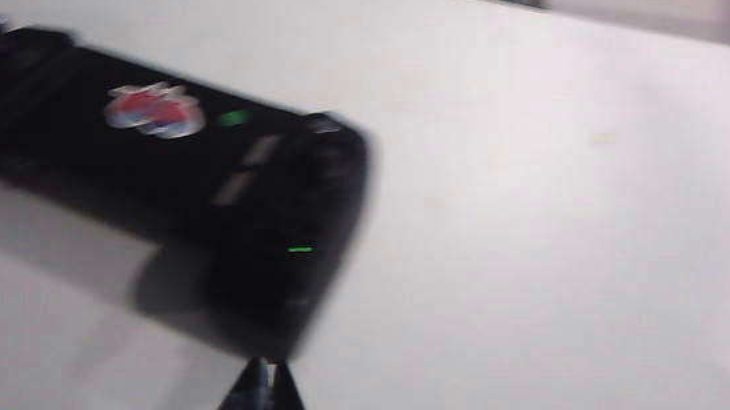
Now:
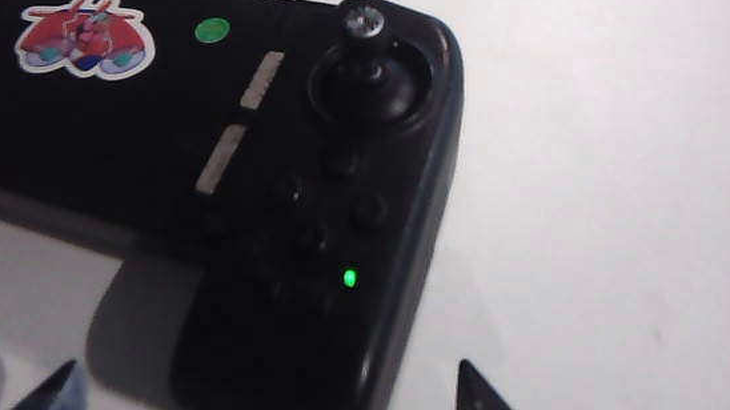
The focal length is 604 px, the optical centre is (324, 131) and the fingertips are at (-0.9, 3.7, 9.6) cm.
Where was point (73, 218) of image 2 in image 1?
[142, 210]
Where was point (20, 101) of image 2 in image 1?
[107, 142]
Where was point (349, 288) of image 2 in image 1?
[293, 252]
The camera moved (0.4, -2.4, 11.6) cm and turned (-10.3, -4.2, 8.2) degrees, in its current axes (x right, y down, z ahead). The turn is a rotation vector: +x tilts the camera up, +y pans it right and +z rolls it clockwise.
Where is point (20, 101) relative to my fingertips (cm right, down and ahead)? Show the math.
In image 1: (107, 142)
Lens distortion: small
With the camera's turn undone = (107, 142) rotated by (10.3, 4.2, -8.2) degrees = (150, 61)
Shift in x = 150 - 20 = 130 px
Pixels from centre = 150 - 324 = -174 px
Depth = (focal length * move right - pixels from centre * move ahead) / shift = (604 * 0.4 - (-174) * 11.6) / 130 = (241.6 - (-2018.4)) / 130 = 2260 / 130 = 17.4 cm
Right of the camera = (x - centre x) * depth / focal length = (20 - 324) * 17.4 / 604 = -8.8 cm
Down from the camera = (y - centre y) * depth / focal length = (101 - 131) * 17.4 / 604 = -0.9 cm
Offset = (right, down, depth) - fingertips = (-8.8, -0.9, 17.4) - (-0.9, 3.7, 9.6) = (-7.9, -4.6, 7.8) cm
Would closing now pinch that exact spot? no
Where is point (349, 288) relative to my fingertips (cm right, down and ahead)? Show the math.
In image 1: (293, 252)
Lens distortion: small
With the camera's turn undone = (293, 252) rotated by (10.3, 4.2, -8.2) degrees = (347, 142)
Shift in y = 142 - 288 = -146 px
Pixels from centre = 142 - 131 = 11 px
Depth = (focal length * move down - pixels from centre * move ahead) / shift = (604 * (-2.4) - 11 * 11.6) / (-146) = (-1449.6 - 127.6) / (-146) = -1577.2 / (-146) = 10.8 cm
Right of the camera = (x - centre x) * depth / focal length = (349 - 324) * 10.8 / 604 = 0.4 cm
Down from the camera = (y - centre y) * depth / focal length = (288 - 131) * 10.8 / 604 = 2.8 cm
Offset = (right, down, depth) - fingertips = (0.4, 2.8, 10.8) - (-0.9, 3.7, 9.6) = (1.3, -0.9, 1.2) cm
Would closing now pinch that exact spot? no
